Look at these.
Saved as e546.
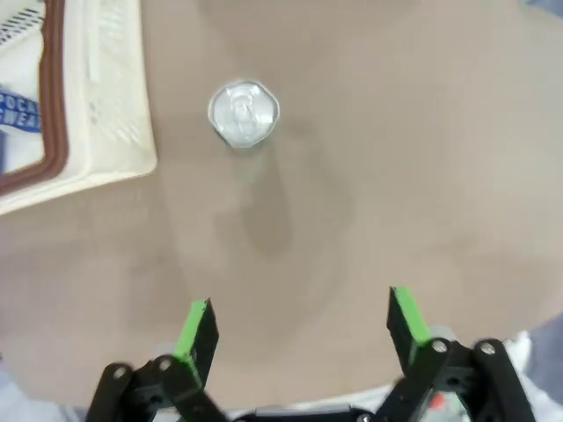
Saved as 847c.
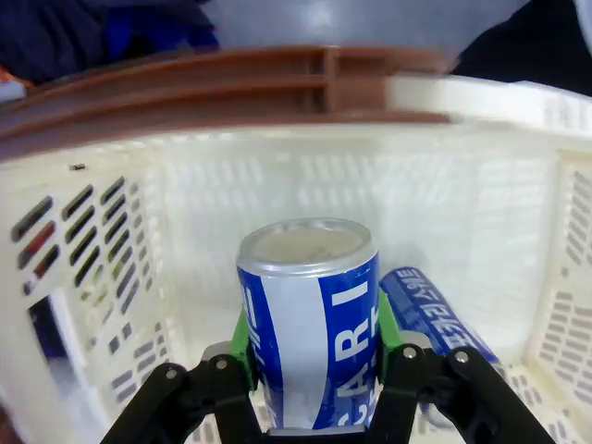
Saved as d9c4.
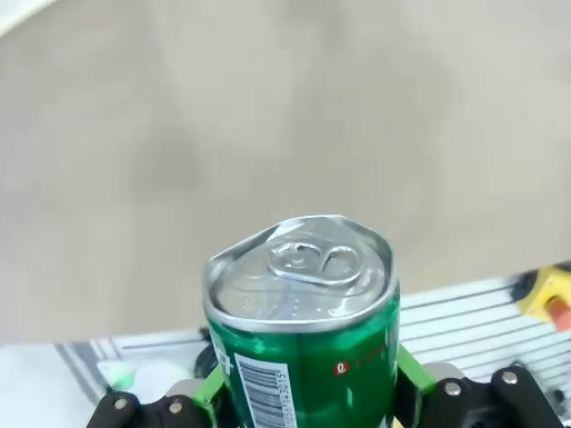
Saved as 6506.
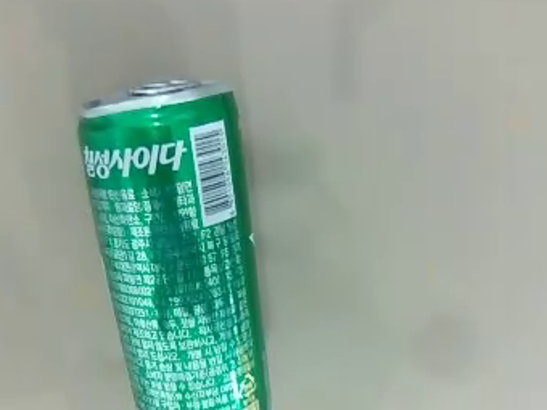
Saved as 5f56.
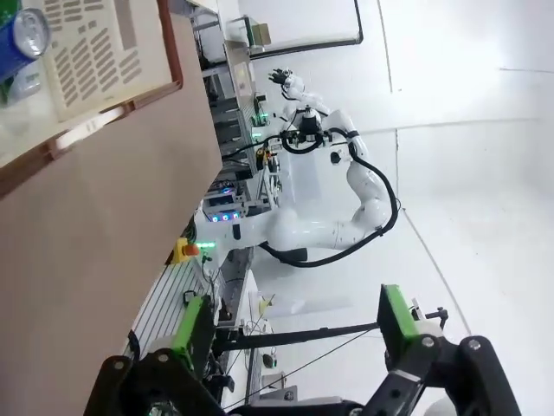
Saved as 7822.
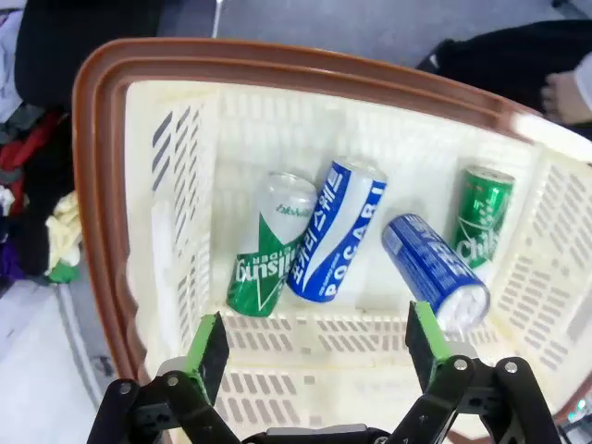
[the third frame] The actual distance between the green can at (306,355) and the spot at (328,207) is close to 26 centimetres.
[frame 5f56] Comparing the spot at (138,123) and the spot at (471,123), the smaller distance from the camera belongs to the spot at (138,123).
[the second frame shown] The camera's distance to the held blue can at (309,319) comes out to 10 centimetres.
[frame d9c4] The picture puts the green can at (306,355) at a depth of 8 centimetres.
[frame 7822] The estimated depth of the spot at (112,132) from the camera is 9 centimetres.
